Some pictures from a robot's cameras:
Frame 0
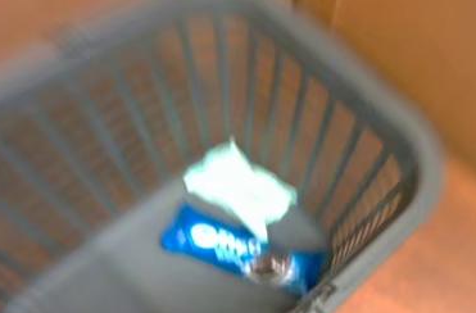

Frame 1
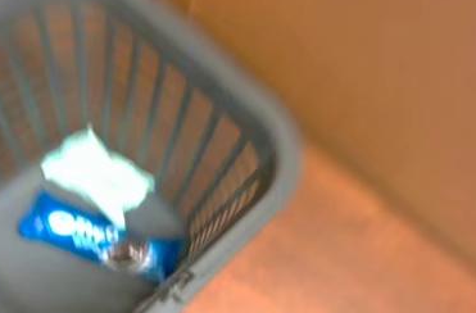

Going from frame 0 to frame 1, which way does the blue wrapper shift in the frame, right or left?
left
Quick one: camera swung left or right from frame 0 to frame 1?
right
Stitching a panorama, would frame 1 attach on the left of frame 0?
no
